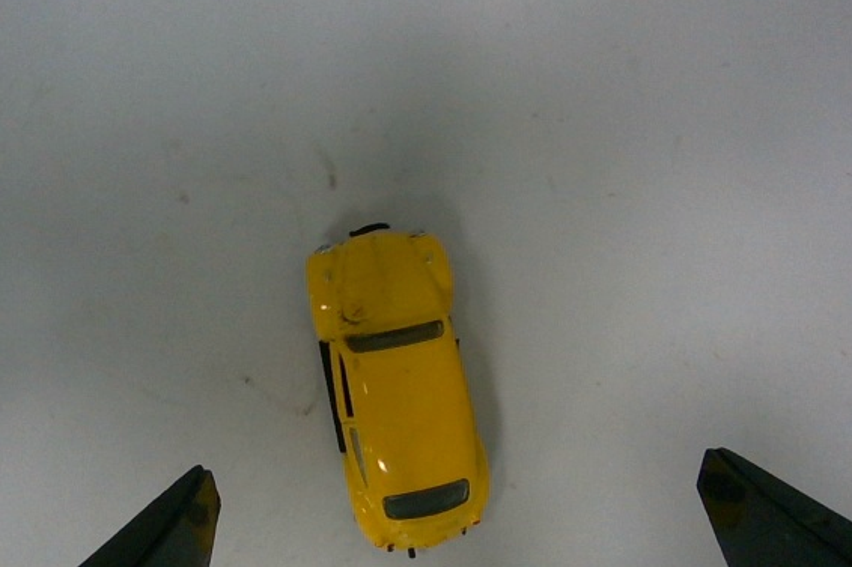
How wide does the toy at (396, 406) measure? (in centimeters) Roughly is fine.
Probably around 4 cm.
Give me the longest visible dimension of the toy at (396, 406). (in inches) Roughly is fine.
4 in or so.
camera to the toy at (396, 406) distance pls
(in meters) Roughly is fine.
Its depth is about 0.17 m.
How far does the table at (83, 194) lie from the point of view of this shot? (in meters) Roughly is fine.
Its depth is about 0.20 m.
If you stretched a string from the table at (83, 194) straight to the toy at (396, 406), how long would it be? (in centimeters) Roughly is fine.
About 13 cm.
